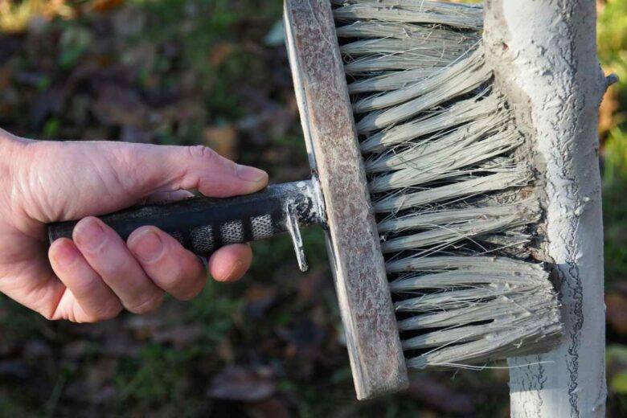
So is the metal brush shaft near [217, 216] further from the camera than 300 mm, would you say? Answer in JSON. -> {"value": true}
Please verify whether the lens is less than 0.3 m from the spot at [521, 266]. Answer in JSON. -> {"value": false}
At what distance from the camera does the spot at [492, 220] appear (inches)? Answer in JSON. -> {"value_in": 21.1}
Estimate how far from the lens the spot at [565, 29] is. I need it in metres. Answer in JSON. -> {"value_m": 0.502}
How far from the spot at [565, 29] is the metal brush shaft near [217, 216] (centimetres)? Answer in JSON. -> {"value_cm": 17.7}
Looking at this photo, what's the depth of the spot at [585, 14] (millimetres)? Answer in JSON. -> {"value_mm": 502}
